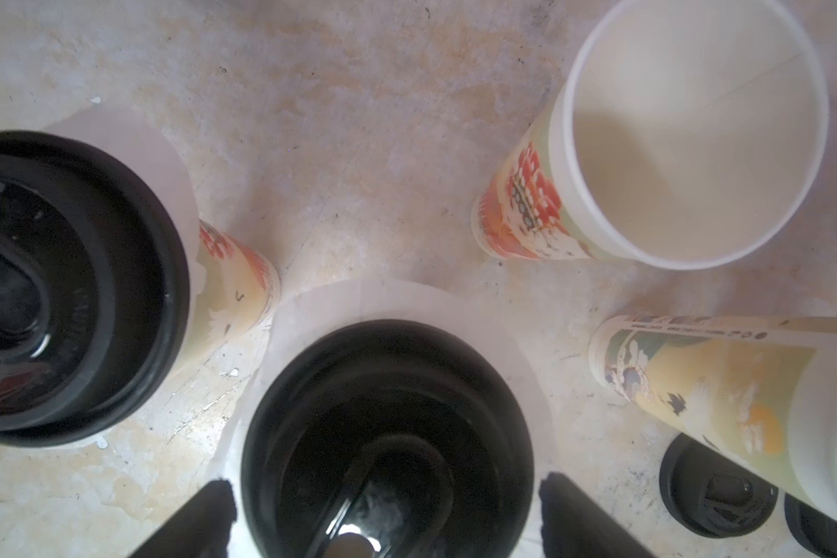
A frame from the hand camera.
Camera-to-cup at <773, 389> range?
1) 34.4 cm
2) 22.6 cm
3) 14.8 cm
3) 14.8 cm
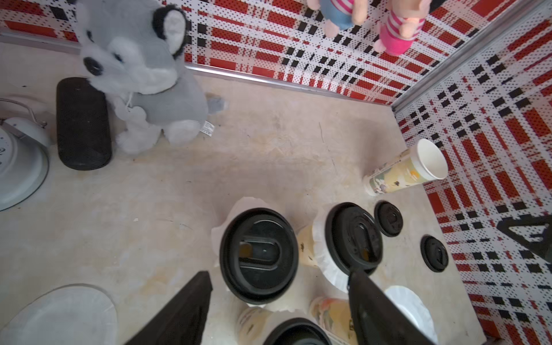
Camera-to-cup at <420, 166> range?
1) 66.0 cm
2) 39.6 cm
2) 39.6 cm
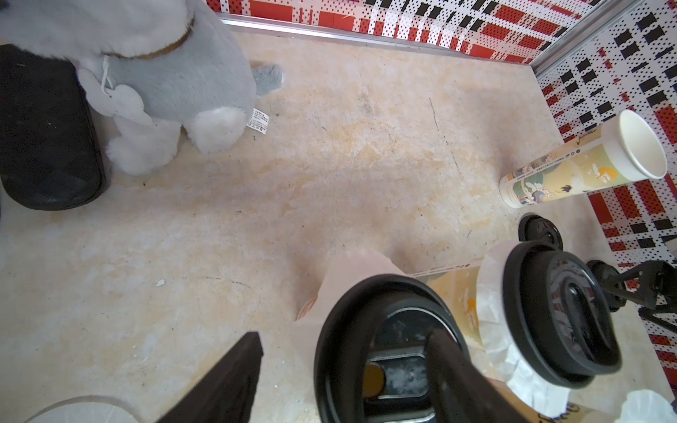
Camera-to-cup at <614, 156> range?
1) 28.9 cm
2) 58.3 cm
1) 28.9 cm
